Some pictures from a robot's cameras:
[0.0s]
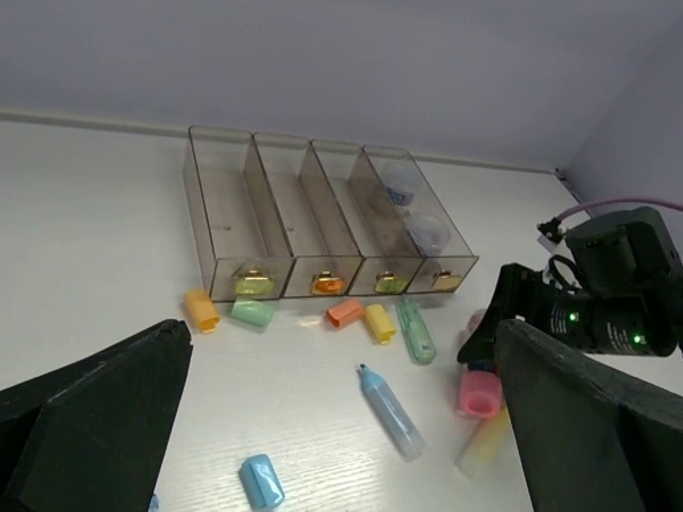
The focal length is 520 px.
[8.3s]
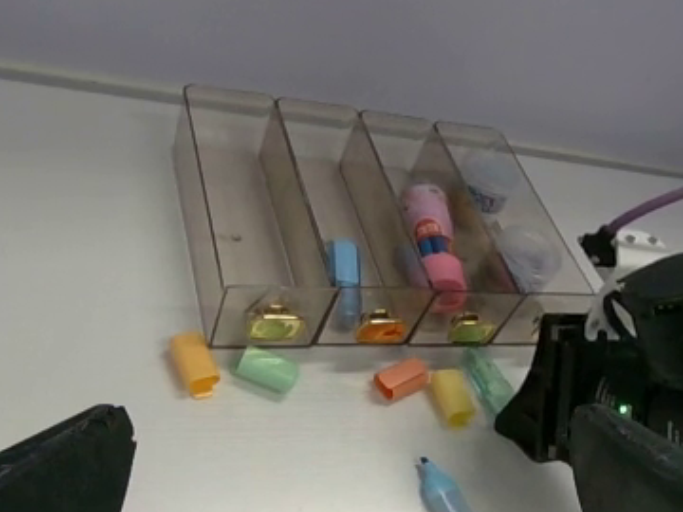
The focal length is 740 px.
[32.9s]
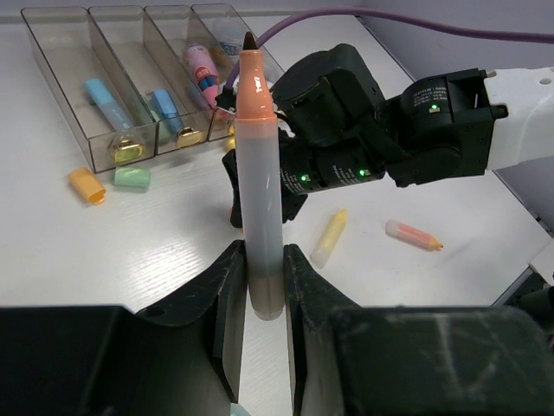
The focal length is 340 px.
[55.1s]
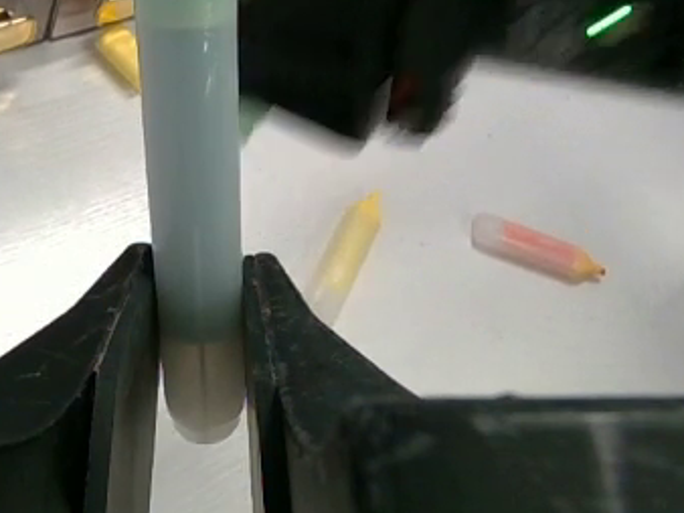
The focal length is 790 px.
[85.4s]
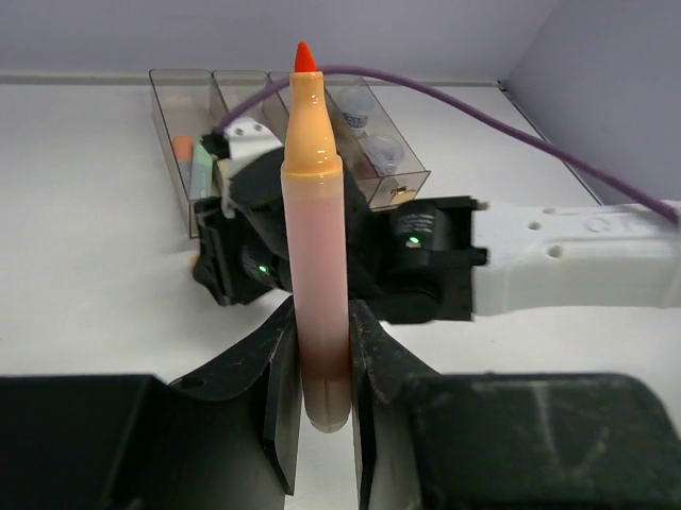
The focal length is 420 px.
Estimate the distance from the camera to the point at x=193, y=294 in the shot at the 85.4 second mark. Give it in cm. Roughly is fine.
roughly 43 cm
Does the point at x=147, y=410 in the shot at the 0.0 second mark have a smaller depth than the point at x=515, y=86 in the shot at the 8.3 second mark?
yes
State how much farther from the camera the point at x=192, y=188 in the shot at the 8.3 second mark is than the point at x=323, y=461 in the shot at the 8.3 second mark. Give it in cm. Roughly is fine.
roughly 10 cm
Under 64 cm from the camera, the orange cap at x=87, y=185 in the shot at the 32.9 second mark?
yes
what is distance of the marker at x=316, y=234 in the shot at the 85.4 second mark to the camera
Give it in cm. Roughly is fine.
roughly 9 cm
